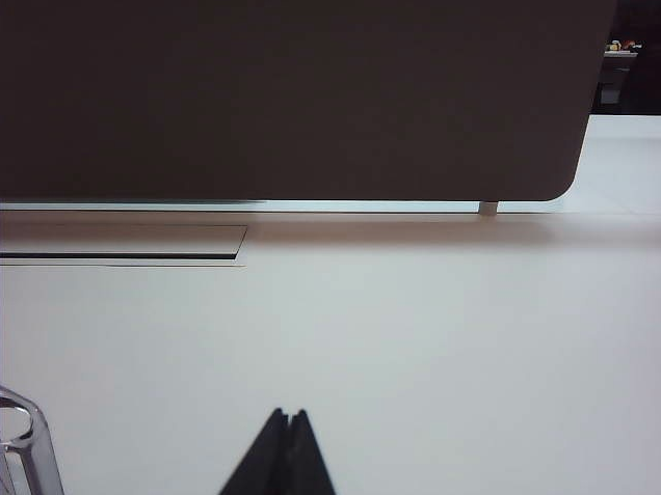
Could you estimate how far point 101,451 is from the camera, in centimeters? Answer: 28.8 centimeters.
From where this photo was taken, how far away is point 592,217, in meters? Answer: 0.640 meters.
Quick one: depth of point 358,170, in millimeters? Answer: 605 millimeters.
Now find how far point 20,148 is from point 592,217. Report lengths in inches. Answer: 29.4 inches.
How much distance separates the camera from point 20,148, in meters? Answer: 0.592 meters.
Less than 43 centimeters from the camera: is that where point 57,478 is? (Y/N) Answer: Y.
